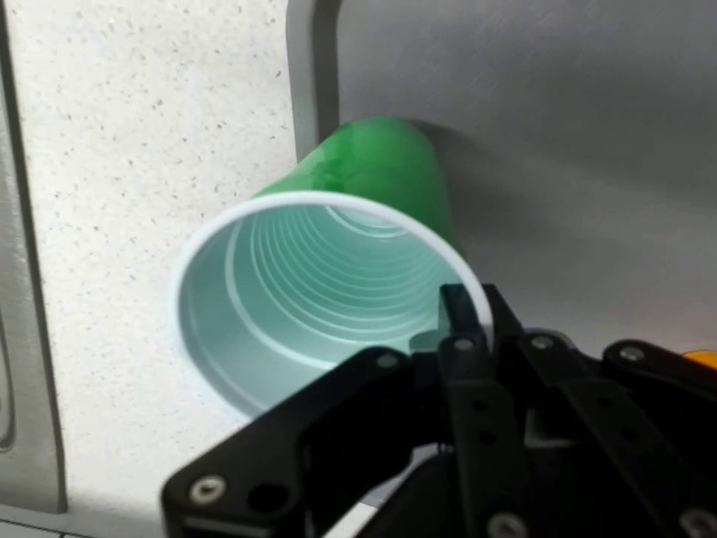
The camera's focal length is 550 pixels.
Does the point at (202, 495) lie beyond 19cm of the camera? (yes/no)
No.
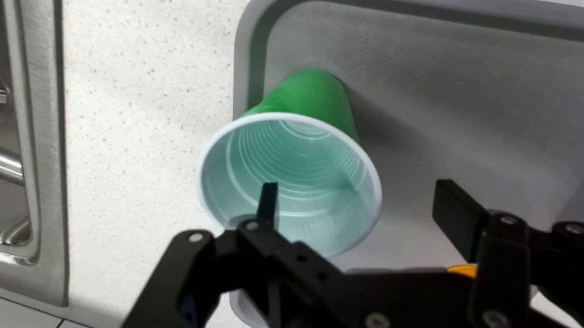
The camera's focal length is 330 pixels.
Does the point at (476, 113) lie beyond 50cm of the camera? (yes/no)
No.
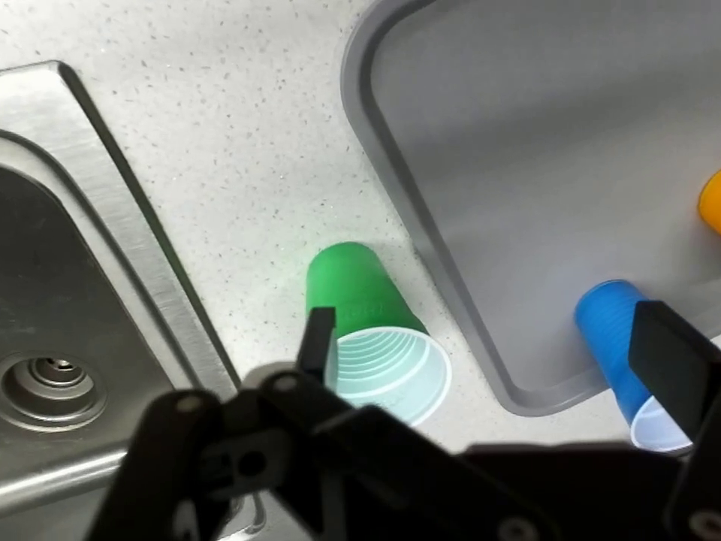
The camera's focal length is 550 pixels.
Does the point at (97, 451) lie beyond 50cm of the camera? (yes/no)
Yes.
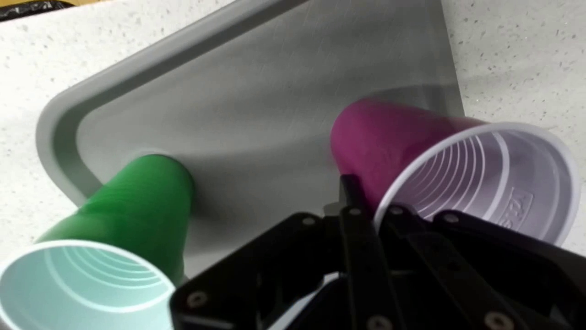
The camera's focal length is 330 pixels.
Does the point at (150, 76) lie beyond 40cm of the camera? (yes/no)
No.
